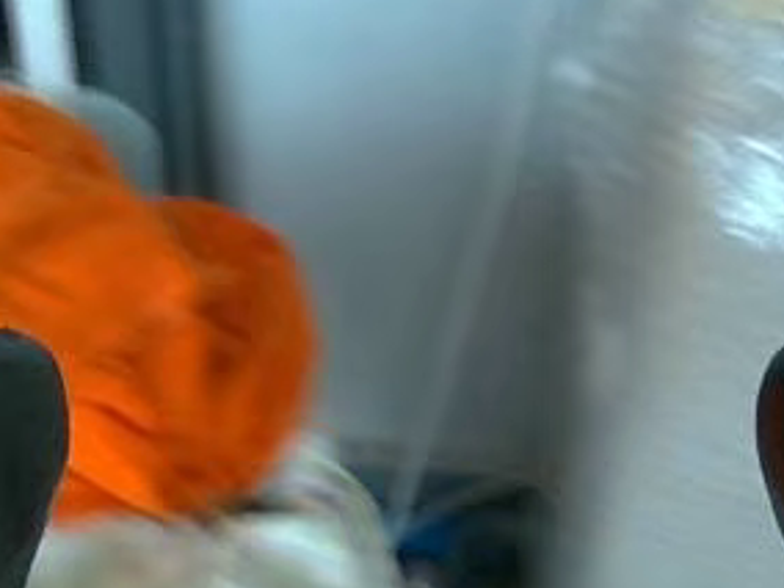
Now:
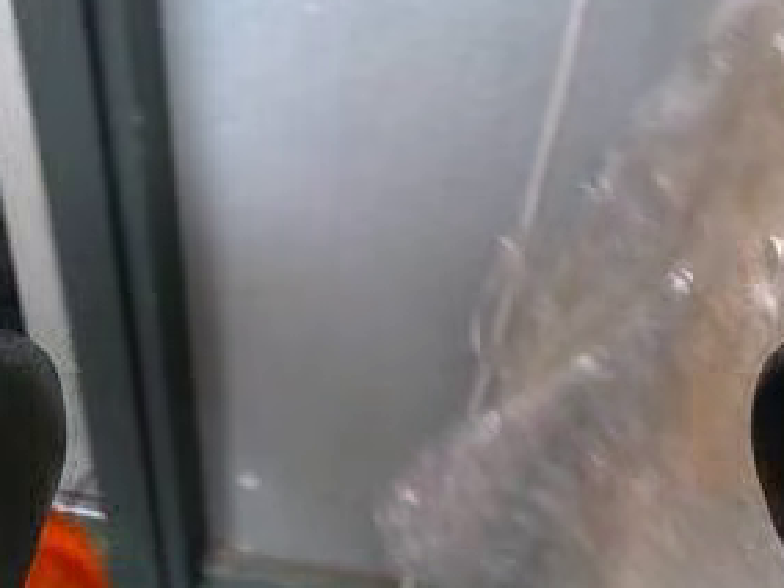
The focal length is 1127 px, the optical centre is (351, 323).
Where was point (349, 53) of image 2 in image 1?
out of view
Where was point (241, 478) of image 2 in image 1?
hidden
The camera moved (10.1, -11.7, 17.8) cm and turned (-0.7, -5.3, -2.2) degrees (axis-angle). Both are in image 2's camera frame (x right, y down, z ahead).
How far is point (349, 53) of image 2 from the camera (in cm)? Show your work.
Same point in image 1: out of view, so can't triangulate
Depth ≈ 72.1 cm
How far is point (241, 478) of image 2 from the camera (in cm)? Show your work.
Same point in image 1: hidden, so can't triangulate
Depth ≈ 95.1 cm
